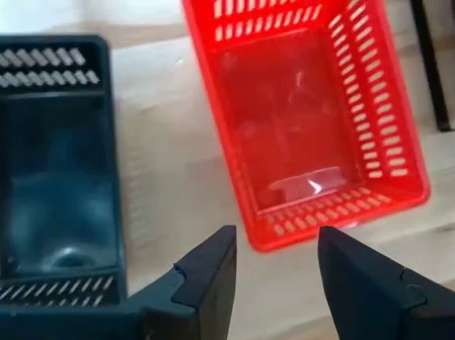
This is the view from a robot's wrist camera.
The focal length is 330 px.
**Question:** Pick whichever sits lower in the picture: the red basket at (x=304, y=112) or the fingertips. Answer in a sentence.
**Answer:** The fingertips are lower in the picture.

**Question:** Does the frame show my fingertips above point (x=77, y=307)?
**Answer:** Yes.

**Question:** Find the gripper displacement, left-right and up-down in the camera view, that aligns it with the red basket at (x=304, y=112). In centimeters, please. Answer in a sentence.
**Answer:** I'd say 2.7 cm to the right and 2.3 cm up.

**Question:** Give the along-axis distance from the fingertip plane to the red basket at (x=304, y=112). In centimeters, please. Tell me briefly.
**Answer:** Around 15.1 cm to go.

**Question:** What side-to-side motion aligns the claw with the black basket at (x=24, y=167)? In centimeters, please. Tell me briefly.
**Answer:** 16.6 cm to the left, approximately.

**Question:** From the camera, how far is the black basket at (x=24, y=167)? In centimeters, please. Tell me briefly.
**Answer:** About 22.2 cm.

